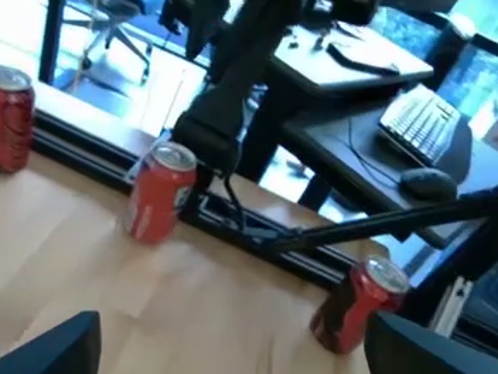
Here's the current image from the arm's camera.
Input: Checking alignment with the red cola can at column 372, row 292: does the arm go left or right?
Output: right
Input: What's the z-distance of the red cola can at column 372, row 292 from the camera?
Output: 49.8 centimetres
